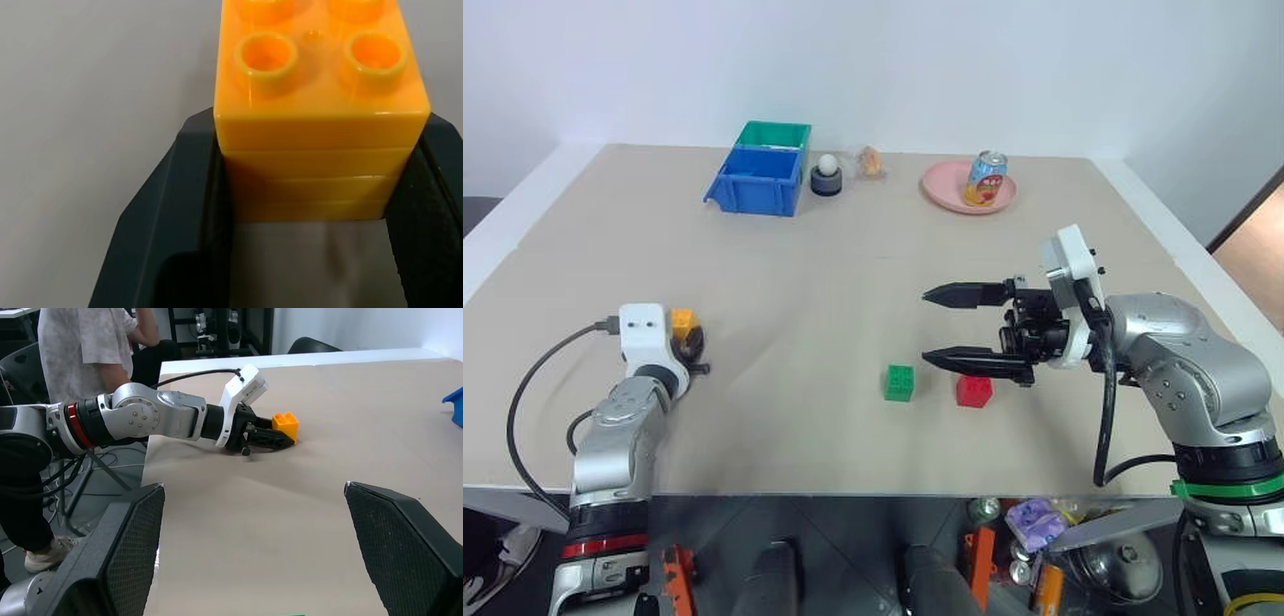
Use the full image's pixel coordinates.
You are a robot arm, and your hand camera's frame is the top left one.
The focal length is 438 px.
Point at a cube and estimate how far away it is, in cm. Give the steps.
Location: (318, 91)
Edge pixels: (215, 96), (425, 93)
Span in pixels = sqrt((425 - 215)^2 + (96 - 93)^2) = 210 px
Actual span: about 3.2 cm
Distance from the camera = focal length * actual span / span in pixels = 438 * 3.2 / 210 = 6.7 cm
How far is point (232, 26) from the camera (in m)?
0.08
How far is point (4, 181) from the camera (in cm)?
9.8
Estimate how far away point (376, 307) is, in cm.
7.9
